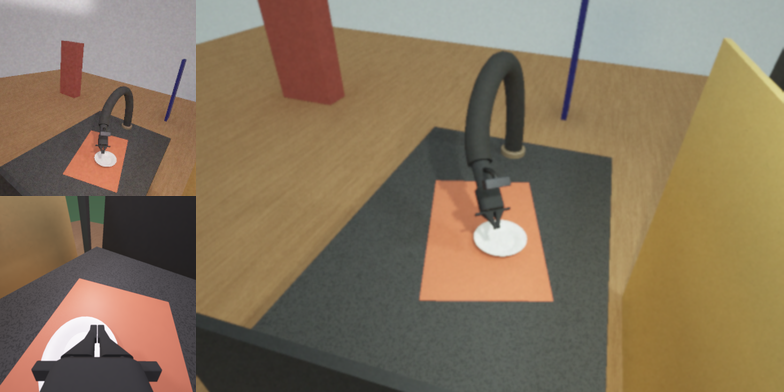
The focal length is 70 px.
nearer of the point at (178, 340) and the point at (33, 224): point at (178, 340)
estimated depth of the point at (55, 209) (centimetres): 38
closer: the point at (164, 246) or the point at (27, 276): point at (164, 246)
